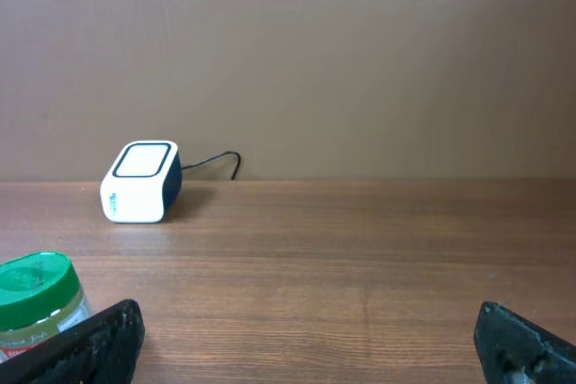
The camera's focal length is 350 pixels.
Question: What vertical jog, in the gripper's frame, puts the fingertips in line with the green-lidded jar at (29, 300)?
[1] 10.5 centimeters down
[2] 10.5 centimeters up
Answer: 1

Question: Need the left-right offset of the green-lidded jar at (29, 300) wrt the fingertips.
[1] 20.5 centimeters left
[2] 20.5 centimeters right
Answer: 1

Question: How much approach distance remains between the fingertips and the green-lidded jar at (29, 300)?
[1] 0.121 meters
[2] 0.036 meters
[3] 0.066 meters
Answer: 1

